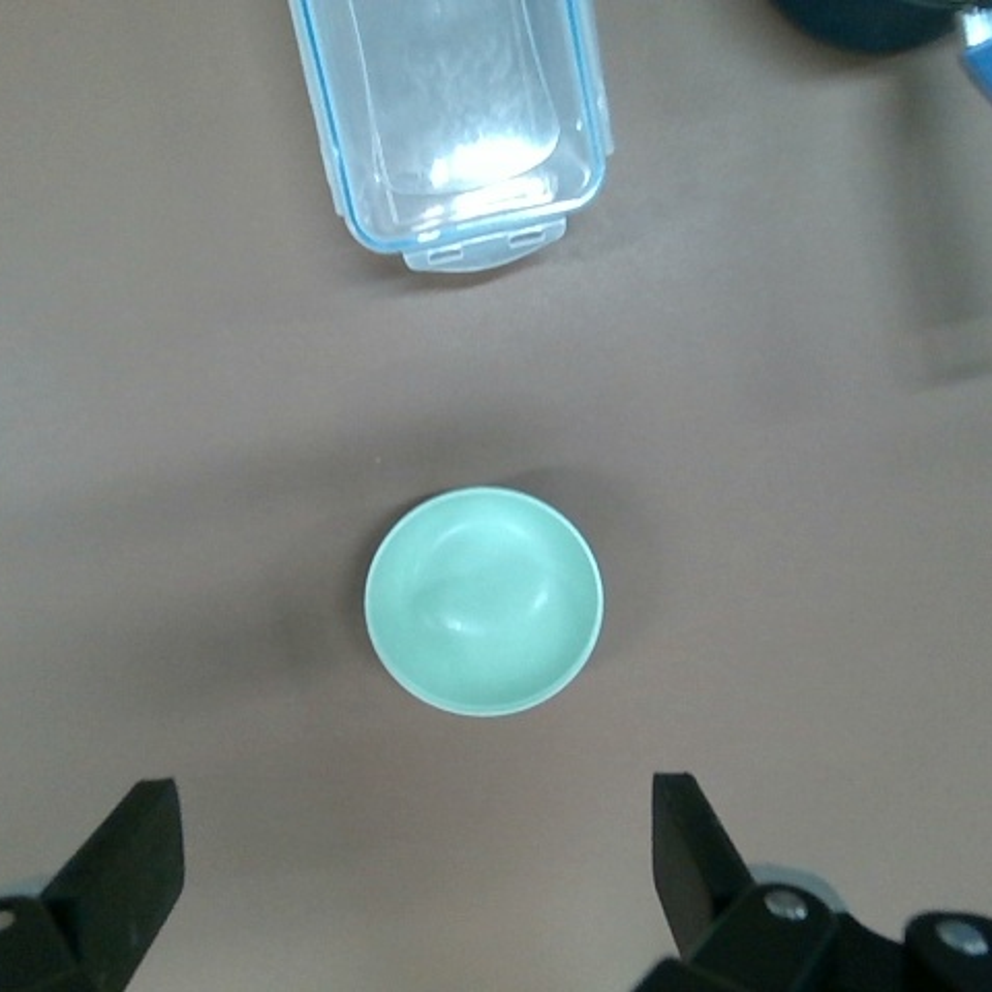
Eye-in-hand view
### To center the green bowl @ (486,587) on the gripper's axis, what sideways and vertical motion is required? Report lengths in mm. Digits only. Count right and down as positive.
[24, 32]

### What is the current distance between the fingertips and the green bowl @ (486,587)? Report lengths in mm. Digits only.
327

